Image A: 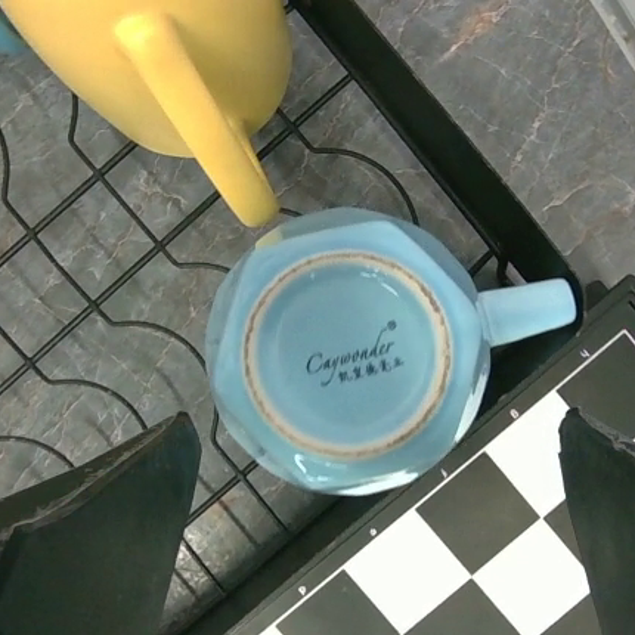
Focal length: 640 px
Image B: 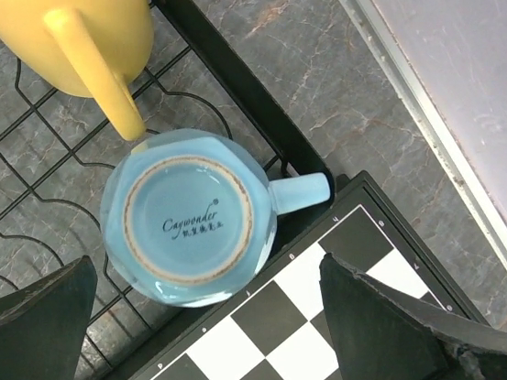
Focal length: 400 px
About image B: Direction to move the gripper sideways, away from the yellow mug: right.
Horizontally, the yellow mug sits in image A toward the left.
